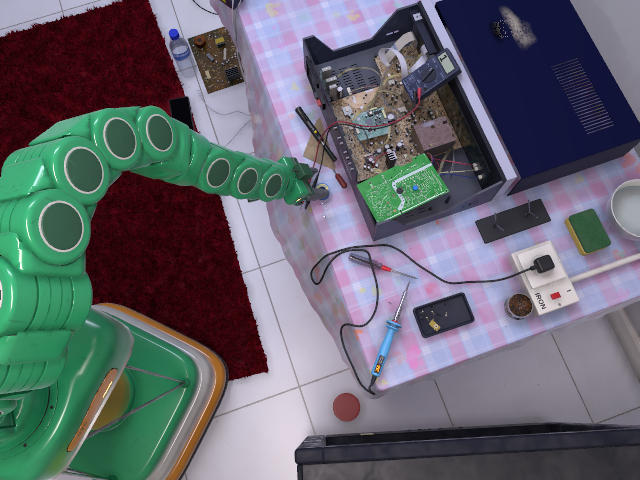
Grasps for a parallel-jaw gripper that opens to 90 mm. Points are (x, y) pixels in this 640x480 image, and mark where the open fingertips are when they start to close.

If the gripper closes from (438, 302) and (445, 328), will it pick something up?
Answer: No

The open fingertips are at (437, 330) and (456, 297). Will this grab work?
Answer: No

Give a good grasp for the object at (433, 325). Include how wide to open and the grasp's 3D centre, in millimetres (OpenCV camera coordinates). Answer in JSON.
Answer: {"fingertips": [[438, 295], [448, 334]], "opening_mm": 90, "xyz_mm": [279, 169, 1310]}

